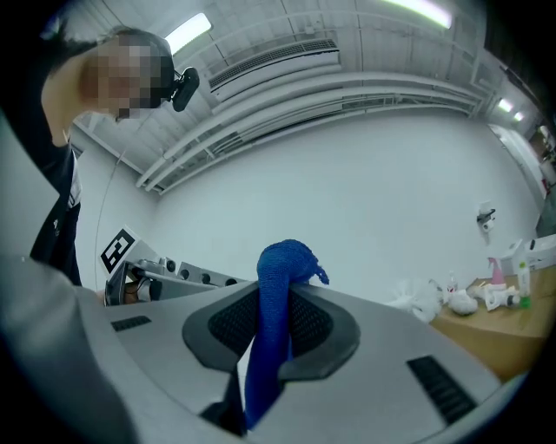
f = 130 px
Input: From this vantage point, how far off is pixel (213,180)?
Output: 1503 mm.
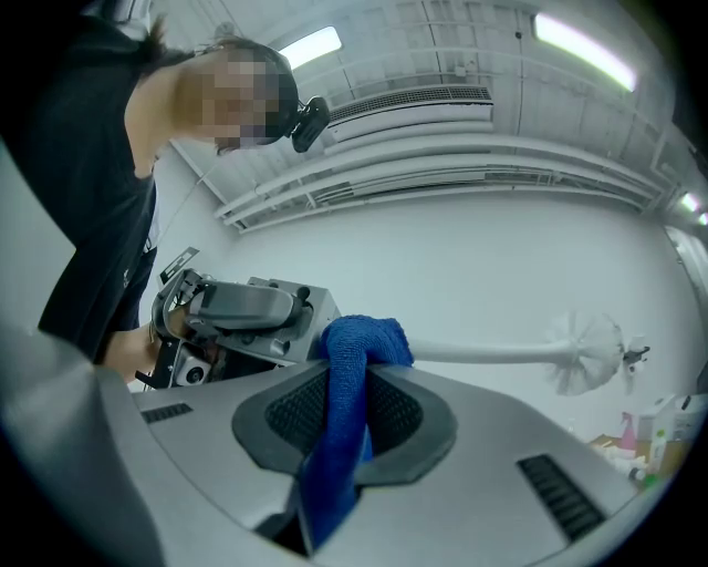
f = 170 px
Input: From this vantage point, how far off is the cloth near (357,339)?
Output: 97 mm.
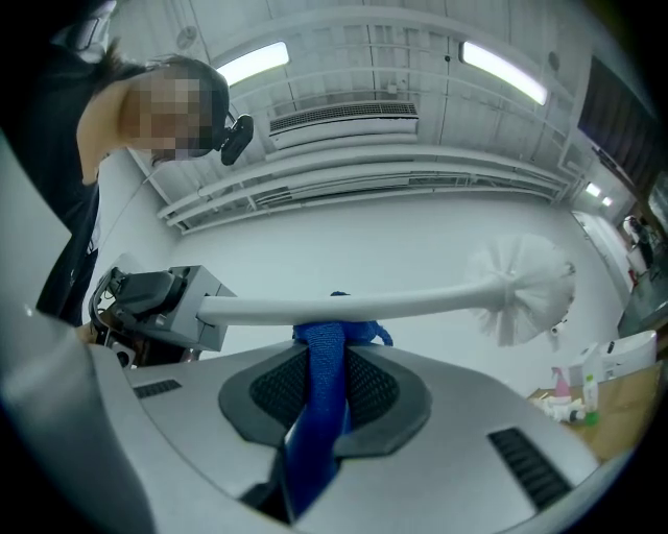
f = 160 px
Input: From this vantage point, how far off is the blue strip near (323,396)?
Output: 81 mm.
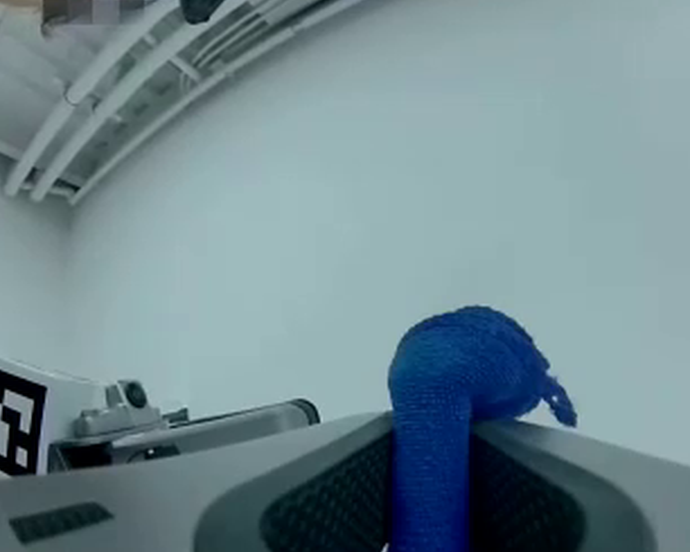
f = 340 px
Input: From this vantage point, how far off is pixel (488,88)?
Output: 932 mm.
